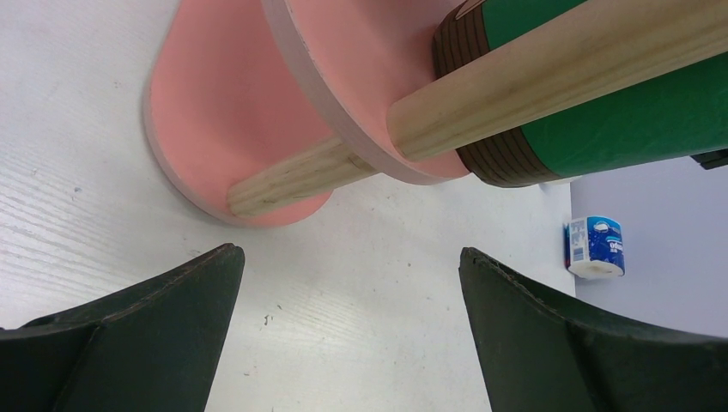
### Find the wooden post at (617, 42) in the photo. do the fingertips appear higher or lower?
Lower

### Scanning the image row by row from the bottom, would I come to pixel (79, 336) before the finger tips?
Yes

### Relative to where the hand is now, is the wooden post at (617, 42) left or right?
Right

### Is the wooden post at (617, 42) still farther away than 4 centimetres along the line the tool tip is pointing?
No

